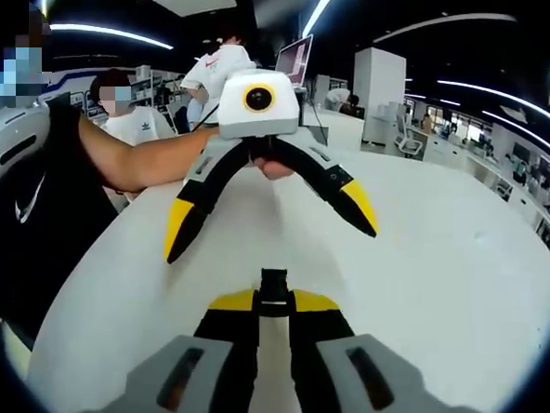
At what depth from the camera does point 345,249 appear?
0.202 m

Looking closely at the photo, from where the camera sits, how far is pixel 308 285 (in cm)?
16.3

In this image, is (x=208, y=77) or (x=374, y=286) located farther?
(x=208, y=77)

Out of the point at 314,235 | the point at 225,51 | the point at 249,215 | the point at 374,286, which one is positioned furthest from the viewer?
the point at 225,51

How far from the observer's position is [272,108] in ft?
0.532

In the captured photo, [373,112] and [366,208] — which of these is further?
[373,112]

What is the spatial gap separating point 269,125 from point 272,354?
0.188 m

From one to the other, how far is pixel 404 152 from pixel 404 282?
3.232 m

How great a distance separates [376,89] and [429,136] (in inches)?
87.37

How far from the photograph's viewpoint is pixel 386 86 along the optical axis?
3.421 metres

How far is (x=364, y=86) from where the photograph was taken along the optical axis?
3.734 metres

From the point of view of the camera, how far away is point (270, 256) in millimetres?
193

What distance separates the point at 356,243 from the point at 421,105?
6.217 meters

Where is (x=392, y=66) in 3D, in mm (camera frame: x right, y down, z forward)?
(2754, -3284, 3142)

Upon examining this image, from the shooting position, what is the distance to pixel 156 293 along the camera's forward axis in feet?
0.464

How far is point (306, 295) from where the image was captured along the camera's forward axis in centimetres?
10.3

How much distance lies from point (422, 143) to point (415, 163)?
260.7 centimetres

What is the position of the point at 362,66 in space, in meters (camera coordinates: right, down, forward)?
(2.162, -3.450, 3.616)

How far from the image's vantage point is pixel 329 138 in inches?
73.79

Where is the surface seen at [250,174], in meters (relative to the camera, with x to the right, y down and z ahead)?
(-0.047, -0.061, 0.372)

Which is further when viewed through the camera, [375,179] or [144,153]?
[375,179]

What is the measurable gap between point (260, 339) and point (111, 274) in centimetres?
16.8

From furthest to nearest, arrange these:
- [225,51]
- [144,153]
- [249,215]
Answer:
[225,51], [144,153], [249,215]
